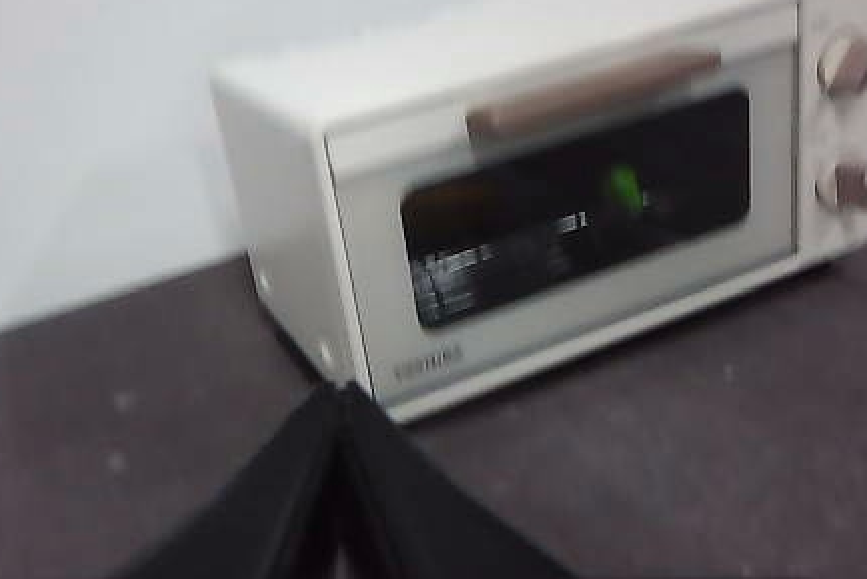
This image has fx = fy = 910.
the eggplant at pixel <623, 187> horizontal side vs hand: Right.
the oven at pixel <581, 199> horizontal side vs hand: Right.
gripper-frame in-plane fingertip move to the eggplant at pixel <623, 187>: 0.16 m right, 0.09 m down.
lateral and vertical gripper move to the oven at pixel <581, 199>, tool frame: 0.14 m right, 0.09 m down.
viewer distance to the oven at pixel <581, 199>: 0.51 m.
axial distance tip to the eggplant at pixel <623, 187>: 0.39 m.
